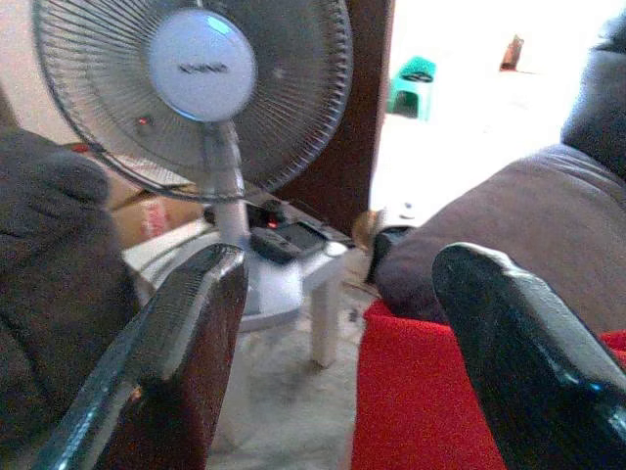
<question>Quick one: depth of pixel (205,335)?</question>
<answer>6.8 cm.</answer>
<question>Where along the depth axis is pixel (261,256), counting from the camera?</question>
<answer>71.9 cm.</answer>
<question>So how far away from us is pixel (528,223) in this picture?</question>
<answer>48.1 cm.</answer>
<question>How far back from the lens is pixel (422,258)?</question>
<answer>44.3 cm.</answer>
